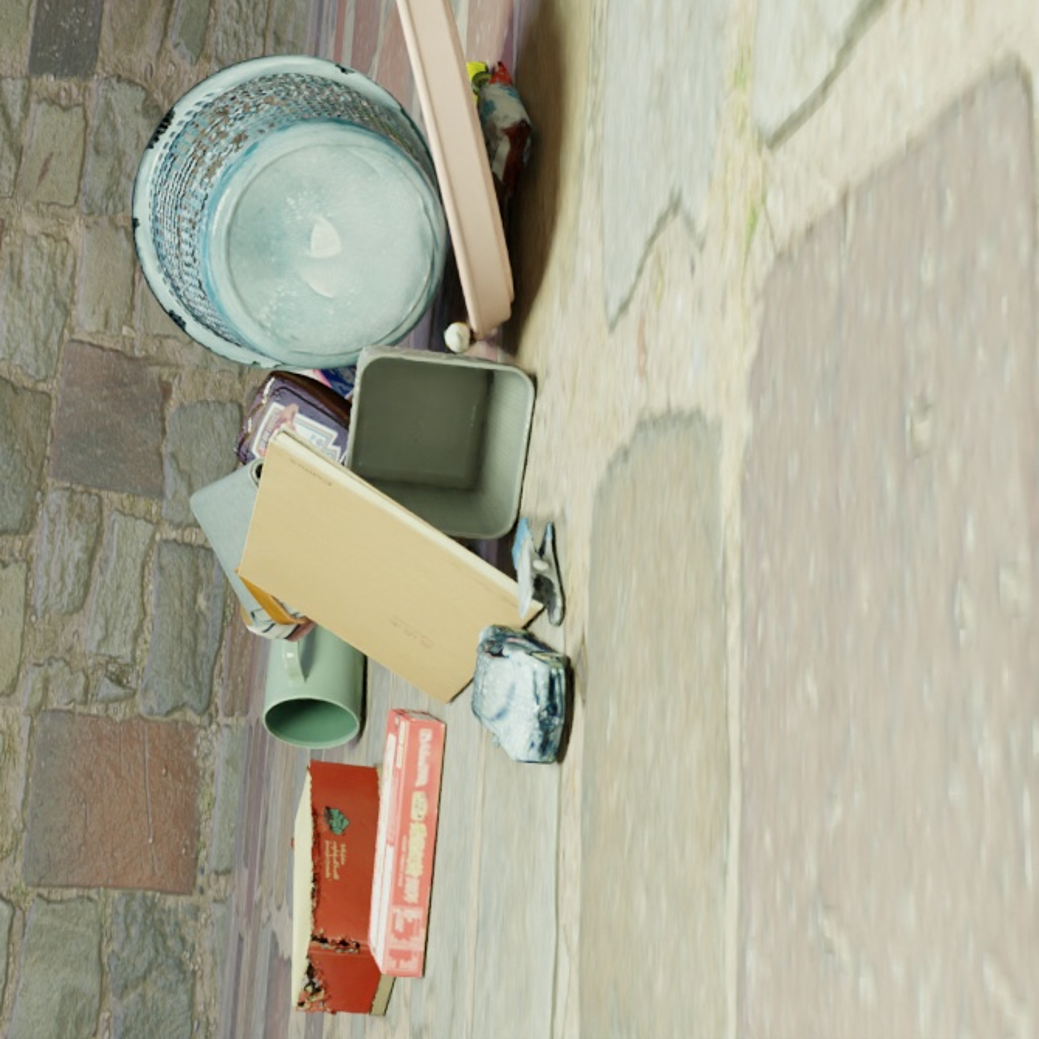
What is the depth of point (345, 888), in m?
0.962
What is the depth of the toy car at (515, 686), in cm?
64.1
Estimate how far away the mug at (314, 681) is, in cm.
120.5
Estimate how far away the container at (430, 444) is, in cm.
77.1
